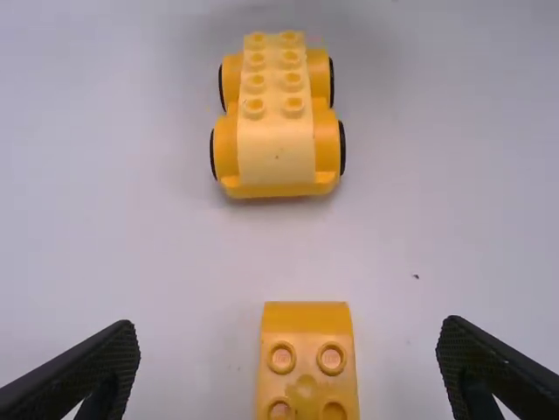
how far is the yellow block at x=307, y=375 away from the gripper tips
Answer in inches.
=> Approximately 0.9 in.
